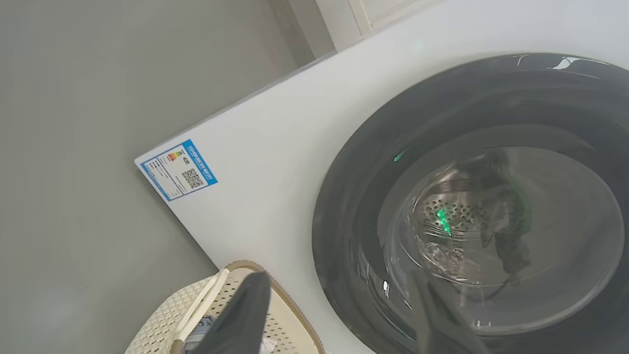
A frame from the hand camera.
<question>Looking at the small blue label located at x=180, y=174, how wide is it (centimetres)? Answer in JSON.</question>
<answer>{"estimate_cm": 6.3}</answer>
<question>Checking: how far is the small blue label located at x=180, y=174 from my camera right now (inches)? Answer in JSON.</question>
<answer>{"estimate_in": 18.8}</answer>
